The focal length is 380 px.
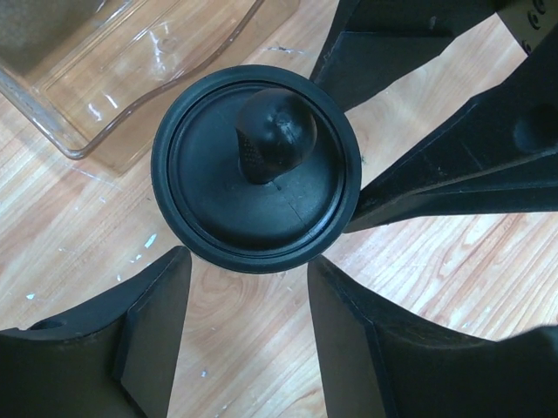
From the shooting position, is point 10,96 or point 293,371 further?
point 293,371

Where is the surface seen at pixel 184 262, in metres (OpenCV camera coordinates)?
(-0.034, 0.019, 0.134)

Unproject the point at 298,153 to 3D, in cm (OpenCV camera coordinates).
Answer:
(0.4, -1.1, 7.3)

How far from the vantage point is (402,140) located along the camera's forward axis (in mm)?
235

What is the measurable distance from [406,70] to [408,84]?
0.102 metres

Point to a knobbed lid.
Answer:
[255,170]

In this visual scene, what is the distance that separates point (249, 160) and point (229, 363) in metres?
0.156

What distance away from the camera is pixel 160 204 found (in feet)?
0.333

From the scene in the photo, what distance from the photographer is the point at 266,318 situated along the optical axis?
211 mm

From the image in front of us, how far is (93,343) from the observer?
0.196ft

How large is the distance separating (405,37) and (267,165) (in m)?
0.083

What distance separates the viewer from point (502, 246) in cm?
23.8

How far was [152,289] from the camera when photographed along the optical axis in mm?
97

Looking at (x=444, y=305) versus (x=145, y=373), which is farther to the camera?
(x=444, y=305)

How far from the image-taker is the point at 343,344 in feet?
0.300

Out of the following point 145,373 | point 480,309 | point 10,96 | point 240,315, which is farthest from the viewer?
point 480,309

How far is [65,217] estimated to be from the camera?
0.198 meters

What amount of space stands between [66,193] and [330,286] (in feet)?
0.539
